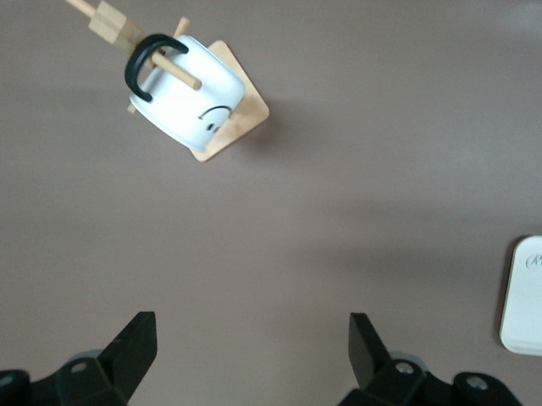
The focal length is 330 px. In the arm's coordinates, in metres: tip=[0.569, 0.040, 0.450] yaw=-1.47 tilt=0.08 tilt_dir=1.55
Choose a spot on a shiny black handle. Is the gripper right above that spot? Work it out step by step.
Shiny black handle: pixel (153, 41)
Spot straight below the gripper: (286, 220)
Error right in the image ≈ -0.098 m
Error up in the image ≈ 0.196 m
Image right, in the arm's axes = (cos(yaw), sin(yaw)) = (cos(-1.47), sin(-1.47)) = (0.101, -0.995)
Image up, in the arm's axes = (-sin(yaw), cos(yaw)) = (0.995, 0.101)
Move = error right × image right + error up × image up = -0.098 × (0.101, -0.995) + 0.196 × (0.995, 0.101) = (0.185, 0.117) m
Target = tip + move = (0.569, 0.040) + (0.185, 0.117) = (0.754, 0.157) m
Distance to move = √(0.185² + 0.117²) = 0.219 m
Lined up (within 0.02 m)? 0.219 ≥ 0.02, so no
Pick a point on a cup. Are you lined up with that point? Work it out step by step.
Cup: pixel (190, 114)
Spot straight below the gripper: (286, 220)
Error right in the image ≈ -0.078 m
Error up in the image ≈ 0.140 m
Image right, in the arm's axes = (cos(yaw), sin(yaw)) = (cos(-1.47), sin(-1.47)) = (0.101, -0.995)
Image up, in the arm's axes = (-sin(yaw), cos(yaw)) = (0.995, 0.101)
Move = error right × image right + error up × image up = -0.078 × (0.101, -0.995) + 0.140 × (0.995, 0.101) = (0.131, 0.092) m
Target = tip + move = (0.569, 0.040) + (0.131, 0.092) = (0.700, 0.132) m
Distance to move = √(0.131² + 0.092²) = 0.160 m
Lined up (within 0.02 m)? 0.160 ≥ 0.02, so no
